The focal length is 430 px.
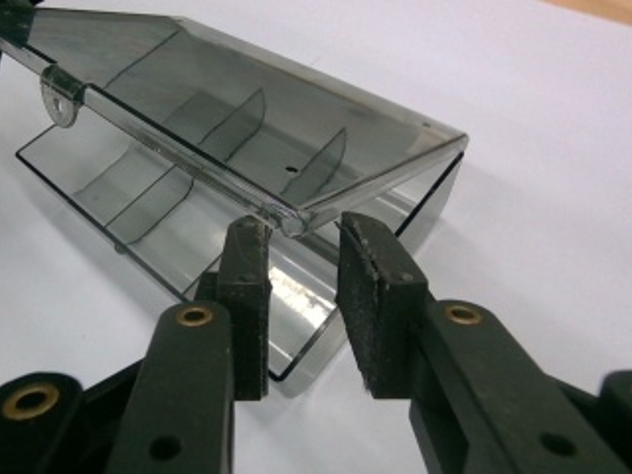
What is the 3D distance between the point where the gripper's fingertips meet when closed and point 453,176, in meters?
0.11

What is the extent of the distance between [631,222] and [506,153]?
0.07 metres

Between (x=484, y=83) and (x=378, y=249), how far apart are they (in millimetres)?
231

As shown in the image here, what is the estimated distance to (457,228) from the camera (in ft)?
0.72

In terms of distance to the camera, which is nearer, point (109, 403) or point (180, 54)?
point (109, 403)

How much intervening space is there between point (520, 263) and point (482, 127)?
0.09 metres

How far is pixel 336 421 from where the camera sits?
173 millimetres

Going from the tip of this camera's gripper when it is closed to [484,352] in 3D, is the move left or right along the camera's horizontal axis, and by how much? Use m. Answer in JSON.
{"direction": "right", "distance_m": 0.026}

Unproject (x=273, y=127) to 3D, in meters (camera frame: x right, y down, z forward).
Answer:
(-0.017, -0.043, 0.169)

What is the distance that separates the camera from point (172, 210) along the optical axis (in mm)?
234

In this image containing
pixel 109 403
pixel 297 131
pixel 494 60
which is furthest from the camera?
pixel 494 60

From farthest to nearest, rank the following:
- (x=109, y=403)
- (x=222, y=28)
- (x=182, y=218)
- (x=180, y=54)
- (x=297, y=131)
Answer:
(x=222, y=28) > (x=182, y=218) > (x=180, y=54) > (x=297, y=131) > (x=109, y=403)

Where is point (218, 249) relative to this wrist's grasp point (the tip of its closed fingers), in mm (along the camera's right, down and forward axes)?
(-49, 0, 104)

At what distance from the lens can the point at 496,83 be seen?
27.4 centimetres

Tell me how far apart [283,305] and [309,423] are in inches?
2.05

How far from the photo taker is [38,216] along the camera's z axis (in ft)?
0.79

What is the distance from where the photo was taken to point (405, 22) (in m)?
0.32

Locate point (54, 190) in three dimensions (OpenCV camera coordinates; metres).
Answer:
(-0.123, -0.022, 0.191)

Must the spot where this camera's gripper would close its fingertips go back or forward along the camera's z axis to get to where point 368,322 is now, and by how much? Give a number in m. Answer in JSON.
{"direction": "back", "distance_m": 0.030}

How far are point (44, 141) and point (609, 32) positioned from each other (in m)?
0.35

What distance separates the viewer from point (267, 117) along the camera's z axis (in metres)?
0.17

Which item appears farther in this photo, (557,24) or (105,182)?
(557,24)

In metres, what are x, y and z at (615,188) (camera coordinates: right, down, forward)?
(0.148, -0.024, 0.225)

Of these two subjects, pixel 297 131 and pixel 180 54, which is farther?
pixel 180 54

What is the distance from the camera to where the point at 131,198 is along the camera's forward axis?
0.792 feet

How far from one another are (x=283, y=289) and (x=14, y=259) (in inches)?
6.14

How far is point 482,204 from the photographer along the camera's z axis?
0.740 feet
